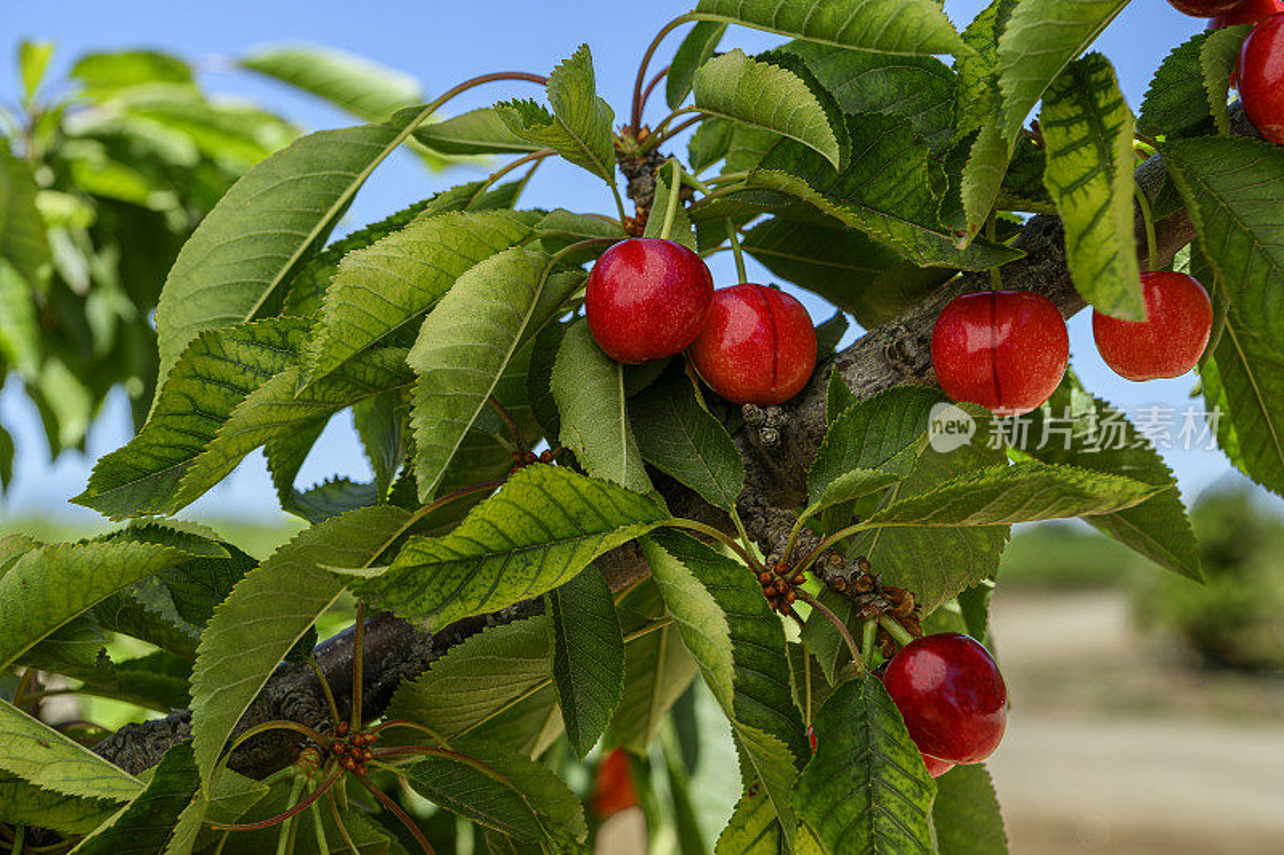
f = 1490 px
Of the two, the dark red cherry at [949, 696] and the cherry tree branch at [761, 499], which is closest to the camera?
=> The dark red cherry, by the look of it.
how wide the ripe red cherry at [1000, 350] is?
=> About 2.5 centimetres across.
What would you say the width of the dark red cherry at [949, 696] is?
=> About 2.3 centimetres across.
Estimate, in the real 3D scene, the distance from the green leaf at [509, 546] to the cherry stem at [288, 812].
=> It's about 7.7 centimetres.
